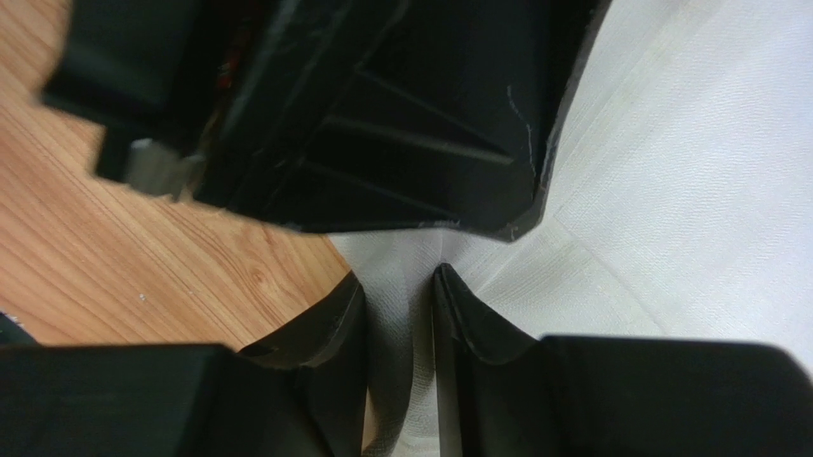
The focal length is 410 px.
How far must the end effector move forward until its tips are level with the textured white cloth seen at x=667, y=251?
Answer:
15 mm
so is the textured white cloth seen at x=667, y=251 left of the tool tip or what
(Y/N)
Answer:
N
